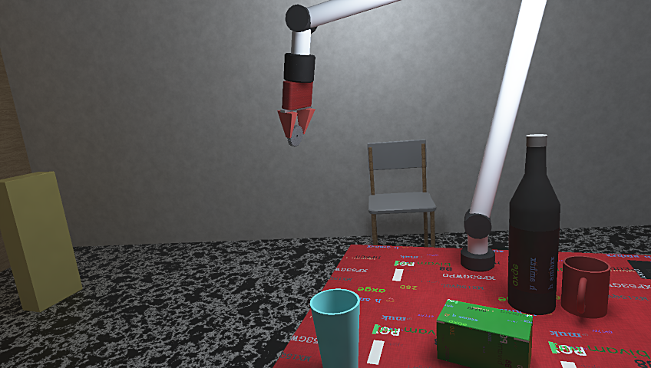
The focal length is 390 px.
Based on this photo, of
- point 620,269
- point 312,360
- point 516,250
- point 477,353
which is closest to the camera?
point 477,353

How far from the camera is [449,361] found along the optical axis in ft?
1.87

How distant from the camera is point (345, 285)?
82.6 cm

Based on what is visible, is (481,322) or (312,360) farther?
(312,360)

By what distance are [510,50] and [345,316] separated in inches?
22.83

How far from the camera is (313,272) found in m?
2.78

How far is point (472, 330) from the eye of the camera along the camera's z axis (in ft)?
1.77

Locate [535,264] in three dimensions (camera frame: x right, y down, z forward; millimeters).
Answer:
(346, 134, 647)

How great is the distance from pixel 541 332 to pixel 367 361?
28.2 centimetres

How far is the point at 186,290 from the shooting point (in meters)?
2.67

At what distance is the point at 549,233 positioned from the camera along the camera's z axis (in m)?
0.63

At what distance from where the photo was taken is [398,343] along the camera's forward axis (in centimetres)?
62.3

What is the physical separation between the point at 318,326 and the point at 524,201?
0.39 m

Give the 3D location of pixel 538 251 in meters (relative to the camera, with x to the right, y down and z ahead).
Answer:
(0.348, 0.111, 0.640)

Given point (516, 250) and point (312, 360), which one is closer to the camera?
point (312, 360)

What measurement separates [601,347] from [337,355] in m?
0.39

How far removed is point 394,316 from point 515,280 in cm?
21.6

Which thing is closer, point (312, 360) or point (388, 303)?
point (312, 360)

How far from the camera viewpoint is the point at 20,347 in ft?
7.12

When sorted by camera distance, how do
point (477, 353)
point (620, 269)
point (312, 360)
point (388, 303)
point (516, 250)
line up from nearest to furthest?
point (477, 353) < point (312, 360) < point (516, 250) < point (388, 303) < point (620, 269)

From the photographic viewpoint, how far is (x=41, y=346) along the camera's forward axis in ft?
7.11

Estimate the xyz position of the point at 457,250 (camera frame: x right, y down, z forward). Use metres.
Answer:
(0.320, 0.161, 0.953)

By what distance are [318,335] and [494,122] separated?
0.53 metres
